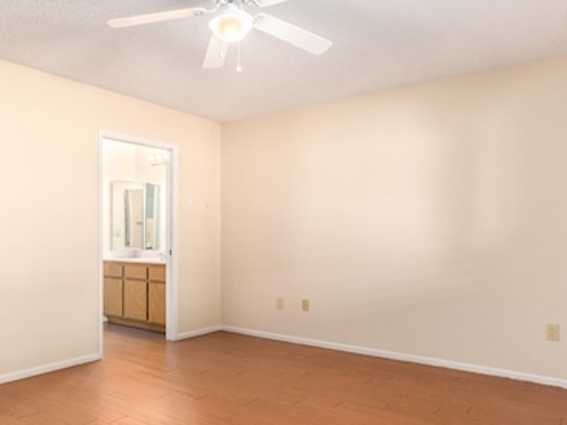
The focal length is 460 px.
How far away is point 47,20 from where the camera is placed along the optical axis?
2725 mm

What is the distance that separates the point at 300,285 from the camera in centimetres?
477

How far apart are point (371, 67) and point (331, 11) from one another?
1.03 m

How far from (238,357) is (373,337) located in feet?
4.10

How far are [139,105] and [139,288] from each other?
82.7 inches

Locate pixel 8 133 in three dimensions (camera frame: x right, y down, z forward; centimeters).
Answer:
(-209, -60, 334)

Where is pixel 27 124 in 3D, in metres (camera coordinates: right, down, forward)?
(-2.01, -0.68, 3.46)

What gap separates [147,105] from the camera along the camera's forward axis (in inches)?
176

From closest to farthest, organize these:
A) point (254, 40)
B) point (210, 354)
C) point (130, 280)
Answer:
1. point (254, 40)
2. point (210, 354)
3. point (130, 280)

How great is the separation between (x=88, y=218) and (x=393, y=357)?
2.97 m

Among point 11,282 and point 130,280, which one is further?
point 130,280

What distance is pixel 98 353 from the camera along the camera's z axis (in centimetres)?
391

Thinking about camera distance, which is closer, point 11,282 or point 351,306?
point 11,282

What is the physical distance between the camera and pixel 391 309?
13.8 feet

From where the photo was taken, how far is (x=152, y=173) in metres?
6.08

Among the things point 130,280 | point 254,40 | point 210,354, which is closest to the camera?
point 254,40

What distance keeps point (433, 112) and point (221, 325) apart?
318 cm

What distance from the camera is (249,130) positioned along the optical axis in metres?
5.20

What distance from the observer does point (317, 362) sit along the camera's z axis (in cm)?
404

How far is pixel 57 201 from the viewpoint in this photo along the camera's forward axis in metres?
3.67

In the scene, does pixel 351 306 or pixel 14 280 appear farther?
pixel 351 306

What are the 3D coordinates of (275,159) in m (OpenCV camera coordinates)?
(-0.10, -0.55, 5.00)

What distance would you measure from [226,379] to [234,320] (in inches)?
69.4
